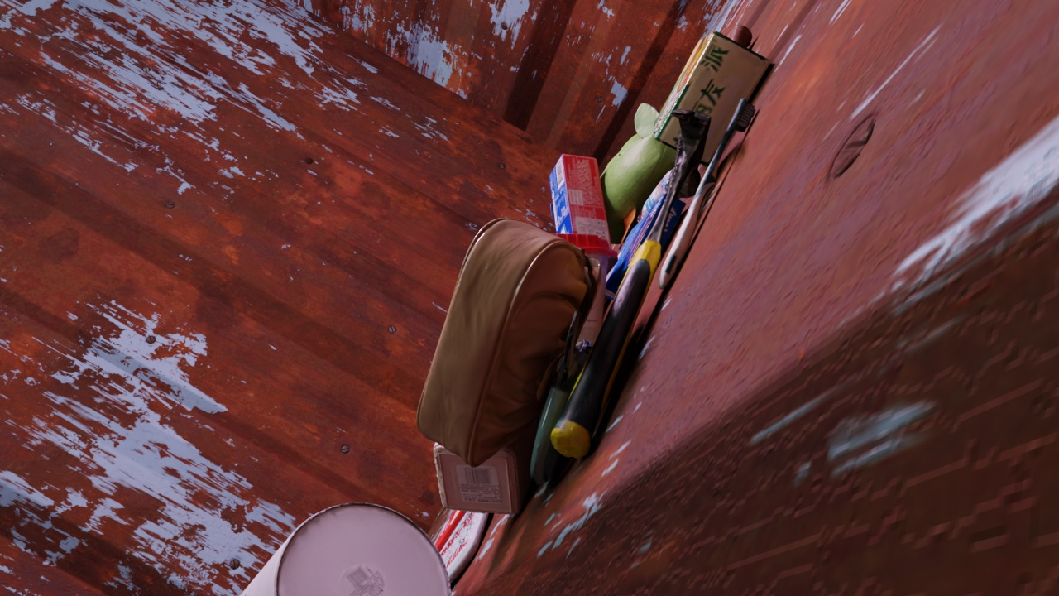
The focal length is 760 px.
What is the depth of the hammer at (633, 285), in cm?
60.6
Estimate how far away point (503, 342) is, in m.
0.59
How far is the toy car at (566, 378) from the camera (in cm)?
71.8
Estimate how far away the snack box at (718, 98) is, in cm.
82.3
